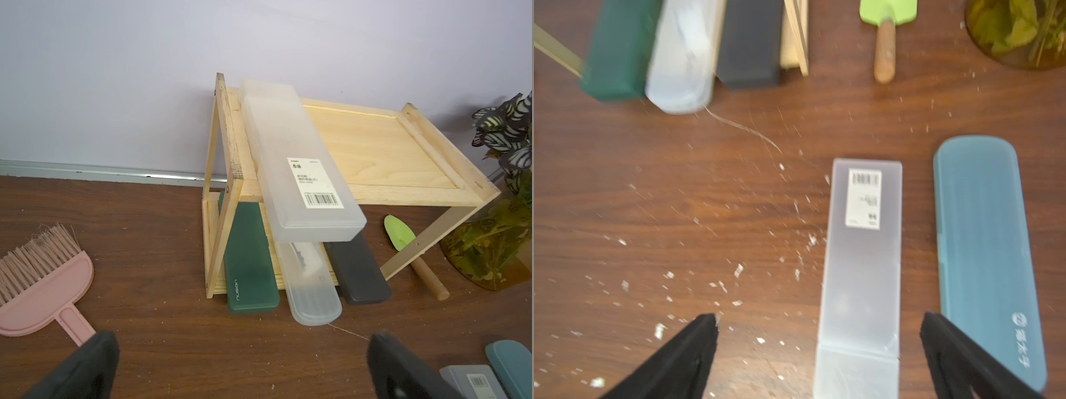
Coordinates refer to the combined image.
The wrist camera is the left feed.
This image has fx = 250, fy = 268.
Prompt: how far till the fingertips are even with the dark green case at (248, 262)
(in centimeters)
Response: ~21.9 centimeters.

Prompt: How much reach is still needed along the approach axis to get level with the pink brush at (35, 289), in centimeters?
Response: ~17.2 centimeters.

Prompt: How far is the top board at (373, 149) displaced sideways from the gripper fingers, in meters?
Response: Right: 0.164 meters.

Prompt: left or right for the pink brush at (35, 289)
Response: Left.

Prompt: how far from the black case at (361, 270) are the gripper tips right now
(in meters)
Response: ~0.362 meters.

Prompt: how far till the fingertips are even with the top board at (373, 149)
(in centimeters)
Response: ~24.1 centimeters.

